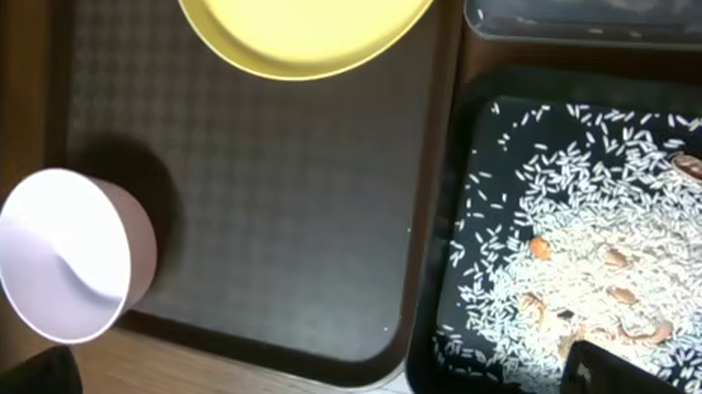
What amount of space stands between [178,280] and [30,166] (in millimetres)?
162

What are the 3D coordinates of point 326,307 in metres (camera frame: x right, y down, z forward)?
(-0.016, 0.071, 0.316)

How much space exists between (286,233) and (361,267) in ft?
0.180

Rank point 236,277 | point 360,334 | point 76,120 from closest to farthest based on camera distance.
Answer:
point 360,334 < point 236,277 < point 76,120

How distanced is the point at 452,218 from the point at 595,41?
120mm

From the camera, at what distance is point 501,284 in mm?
289

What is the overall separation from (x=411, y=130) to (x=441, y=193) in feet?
0.138

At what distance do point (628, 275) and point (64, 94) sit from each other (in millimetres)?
400

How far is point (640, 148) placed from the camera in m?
0.269

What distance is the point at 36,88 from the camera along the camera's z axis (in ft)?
1.216

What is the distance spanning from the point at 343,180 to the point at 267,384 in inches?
5.90

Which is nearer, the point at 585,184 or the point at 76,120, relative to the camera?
the point at 585,184

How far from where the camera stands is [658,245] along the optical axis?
0.268 m

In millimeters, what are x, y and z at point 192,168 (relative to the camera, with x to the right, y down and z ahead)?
(-112, -20, 337)

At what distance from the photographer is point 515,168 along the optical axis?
28.5 cm

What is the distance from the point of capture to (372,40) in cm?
29.9

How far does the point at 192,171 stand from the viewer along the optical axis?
0.337 m

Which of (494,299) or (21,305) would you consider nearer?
(494,299)

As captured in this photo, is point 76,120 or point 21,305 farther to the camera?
point 76,120

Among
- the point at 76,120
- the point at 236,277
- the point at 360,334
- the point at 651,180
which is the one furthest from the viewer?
the point at 76,120

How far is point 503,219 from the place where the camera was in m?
0.288

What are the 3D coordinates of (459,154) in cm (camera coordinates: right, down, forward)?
(6.2, -2.4, 29.1)

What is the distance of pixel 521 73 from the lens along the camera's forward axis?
280 millimetres
